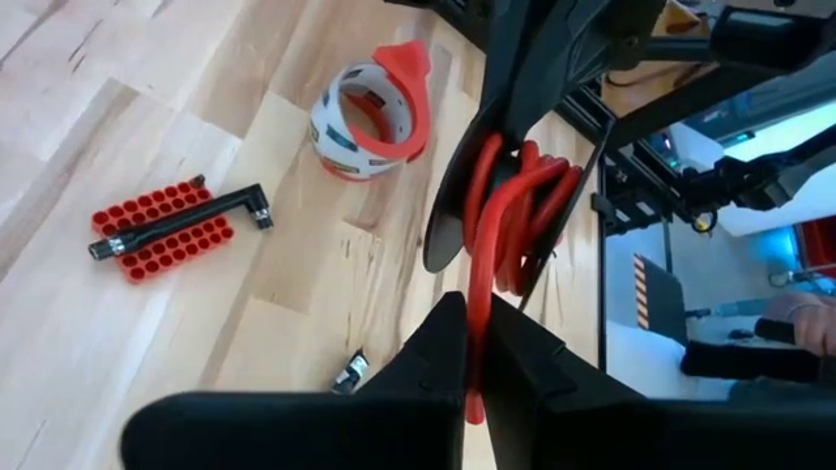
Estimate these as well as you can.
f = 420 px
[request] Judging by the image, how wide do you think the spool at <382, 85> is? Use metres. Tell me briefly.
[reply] The physical width of the spool at <382, 85> comes out to 0.103 m.
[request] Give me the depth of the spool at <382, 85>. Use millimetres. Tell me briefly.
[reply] The spool at <382, 85> has a depth from the camera of 362 mm.
